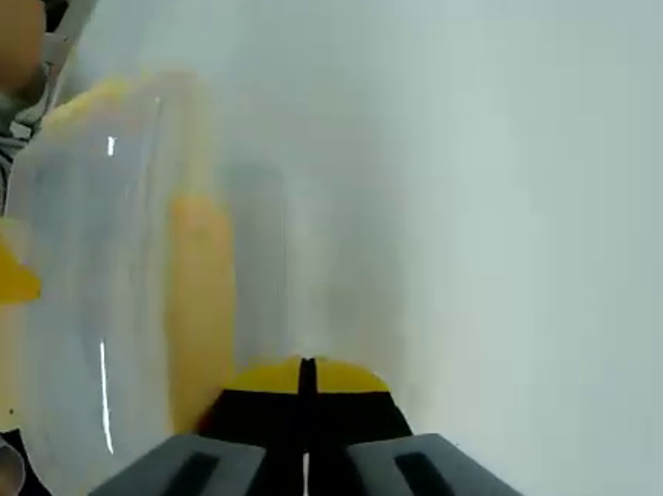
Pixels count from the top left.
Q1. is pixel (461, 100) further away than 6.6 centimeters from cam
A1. Yes.

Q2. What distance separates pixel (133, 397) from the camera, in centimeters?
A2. 17.9 centimeters.

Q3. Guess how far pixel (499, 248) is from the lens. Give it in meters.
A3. 0.142 meters.

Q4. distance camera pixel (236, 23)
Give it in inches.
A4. 7.4 inches.

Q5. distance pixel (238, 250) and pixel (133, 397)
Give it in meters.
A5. 0.137 meters.

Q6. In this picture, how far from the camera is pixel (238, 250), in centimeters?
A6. 17.2 centimeters.

